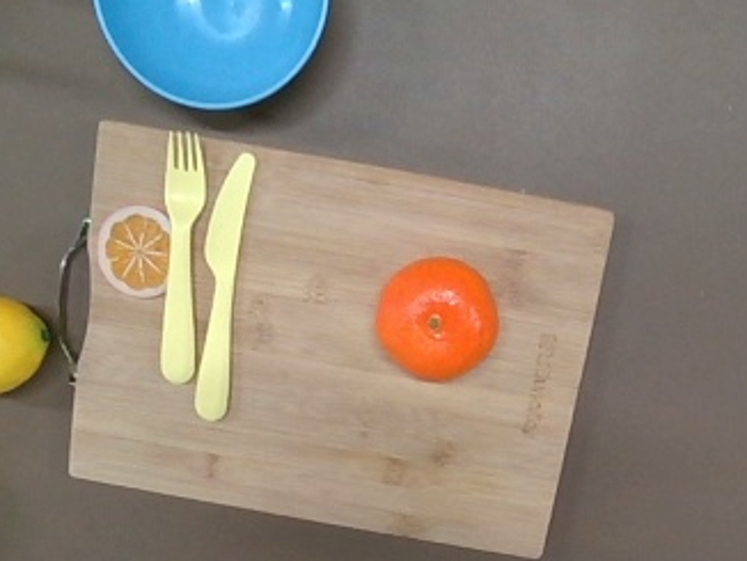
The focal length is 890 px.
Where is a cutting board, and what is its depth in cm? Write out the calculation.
Location: (331, 436)
Opposite edges: (89, 299), (579, 384)
Apparent size = √((579 − 89)² + (384 − 299)²) = 497 px
Physical size ≈ 32.4 cm
Depth = focal length × physical size ÷ apparent size = 890 × 32.4 ÷ 497 = 58.0 cm
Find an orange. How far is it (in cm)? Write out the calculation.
Location: (438, 310)
Opposite edges: (387, 351), (488, 284)
Apparent size = √((488 − 387)² + (351 − 284)²) = 121 px
Physical size ≈ 7.3 cm
Depth = focal length × physical size ÷ apparent size = 890 × 7.3 ÷ 121 = 53.7 cm
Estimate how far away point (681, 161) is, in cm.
56.5
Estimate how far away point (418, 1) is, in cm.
54.7
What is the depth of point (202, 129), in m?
0.564
